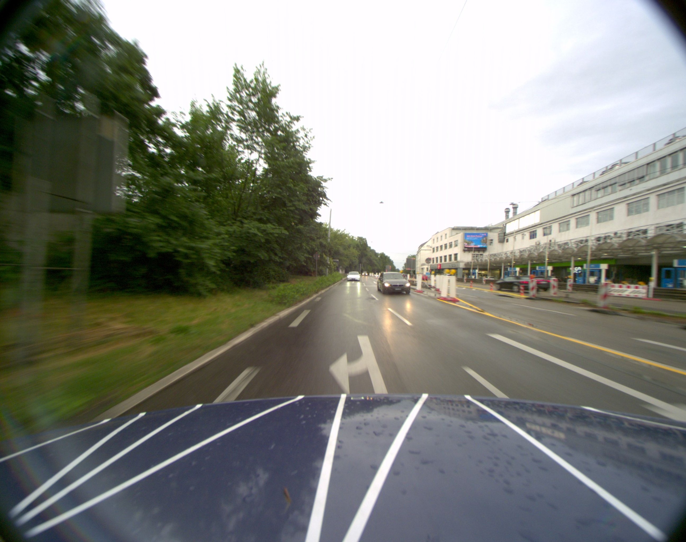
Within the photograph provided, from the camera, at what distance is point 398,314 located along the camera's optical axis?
27.9 feet

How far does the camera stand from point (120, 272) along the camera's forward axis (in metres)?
7.67

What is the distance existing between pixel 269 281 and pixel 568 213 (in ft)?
167

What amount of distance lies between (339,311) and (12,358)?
8169mm

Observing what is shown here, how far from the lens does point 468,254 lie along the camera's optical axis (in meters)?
67.3

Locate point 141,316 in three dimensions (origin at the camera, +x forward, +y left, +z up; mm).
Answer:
(6183, 5197, -1088)

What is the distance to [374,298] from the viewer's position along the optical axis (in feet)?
43.9

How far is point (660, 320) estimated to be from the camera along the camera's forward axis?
8108 millimetres

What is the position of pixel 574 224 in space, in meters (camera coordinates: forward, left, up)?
(40.61, -38.90, 8.35)

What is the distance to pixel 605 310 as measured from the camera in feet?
30.0

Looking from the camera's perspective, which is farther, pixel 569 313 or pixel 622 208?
pixel 622 208

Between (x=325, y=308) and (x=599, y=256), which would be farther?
(x=599, y=256)

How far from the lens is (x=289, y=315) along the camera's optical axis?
902 cm

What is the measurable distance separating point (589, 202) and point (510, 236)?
25.3 m

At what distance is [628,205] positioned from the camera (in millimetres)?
31407

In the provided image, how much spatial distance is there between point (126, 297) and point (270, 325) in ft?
15.8

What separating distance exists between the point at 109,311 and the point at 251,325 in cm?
366

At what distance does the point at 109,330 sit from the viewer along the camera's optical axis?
16.3 feet

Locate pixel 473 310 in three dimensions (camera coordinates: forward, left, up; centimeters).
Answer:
(945, -507, -145)

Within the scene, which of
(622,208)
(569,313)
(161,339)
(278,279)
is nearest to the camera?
(161,339)

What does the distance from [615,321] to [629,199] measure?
38.5 metres

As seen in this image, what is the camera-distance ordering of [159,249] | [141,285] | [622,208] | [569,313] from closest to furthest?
[159,249]
[141,285]
[569,313]
[622,208]

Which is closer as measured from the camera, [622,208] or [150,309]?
[150,309]
